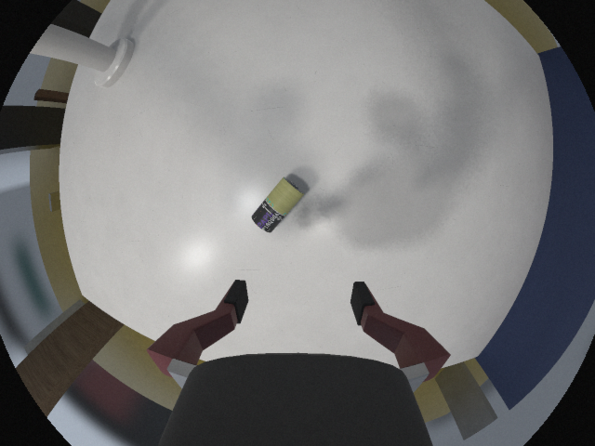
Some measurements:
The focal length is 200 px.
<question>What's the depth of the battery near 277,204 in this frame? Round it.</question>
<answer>18 cm.</answer>
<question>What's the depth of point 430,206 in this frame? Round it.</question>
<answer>20 cm.</answer>
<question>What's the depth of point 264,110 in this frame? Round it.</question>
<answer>18 cm.</answer>
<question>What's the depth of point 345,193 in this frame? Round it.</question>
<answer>20 cm.</answer>
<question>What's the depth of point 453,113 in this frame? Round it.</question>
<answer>17 cm.</answer>
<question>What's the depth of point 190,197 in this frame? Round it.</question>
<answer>20 cm.</answer>
